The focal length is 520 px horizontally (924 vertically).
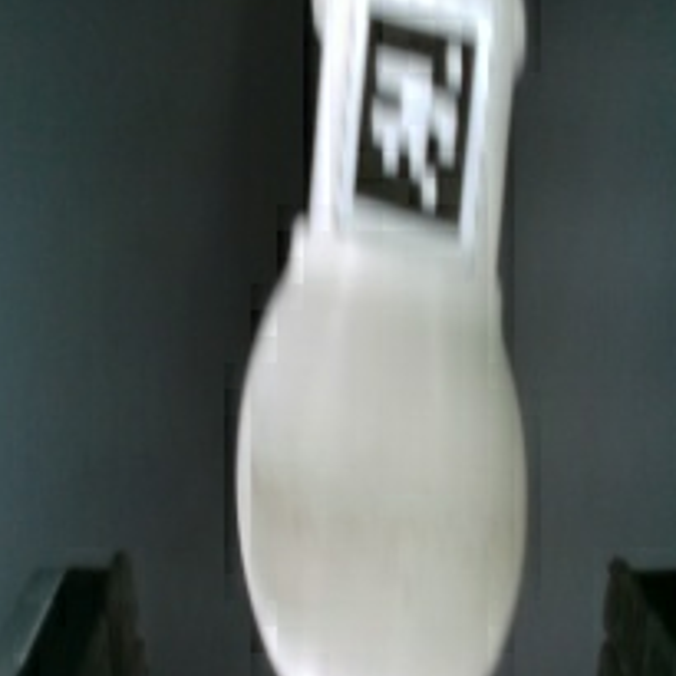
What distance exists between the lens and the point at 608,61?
0.458ft

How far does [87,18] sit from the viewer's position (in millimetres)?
130

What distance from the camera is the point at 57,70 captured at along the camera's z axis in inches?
5.15

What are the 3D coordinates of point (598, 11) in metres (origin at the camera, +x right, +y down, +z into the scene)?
(0.069, -0.049, 0.138)

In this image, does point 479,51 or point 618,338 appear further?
point 618,338

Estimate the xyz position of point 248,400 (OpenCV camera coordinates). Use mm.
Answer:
(-17, 7, 101)

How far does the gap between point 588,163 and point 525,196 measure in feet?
0.06

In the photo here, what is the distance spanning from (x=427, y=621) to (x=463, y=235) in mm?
39

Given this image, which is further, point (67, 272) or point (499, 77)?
point (67, 272)

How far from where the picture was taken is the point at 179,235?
5.35 inches

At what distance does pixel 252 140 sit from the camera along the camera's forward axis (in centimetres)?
13.5

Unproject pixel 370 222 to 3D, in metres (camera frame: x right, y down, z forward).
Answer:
(0.006, -0.012, 0.095)

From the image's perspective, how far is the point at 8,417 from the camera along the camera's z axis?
5.38 inches

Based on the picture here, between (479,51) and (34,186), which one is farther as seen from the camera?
(34,186)

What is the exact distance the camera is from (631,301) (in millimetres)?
145

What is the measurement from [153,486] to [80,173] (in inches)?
1.95

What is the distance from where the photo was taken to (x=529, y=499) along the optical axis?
0.15 metres

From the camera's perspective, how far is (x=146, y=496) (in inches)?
5.54

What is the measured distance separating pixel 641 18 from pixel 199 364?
5.07 inches

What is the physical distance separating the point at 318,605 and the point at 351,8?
62 millimetres

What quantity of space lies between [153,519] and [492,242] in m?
0.10
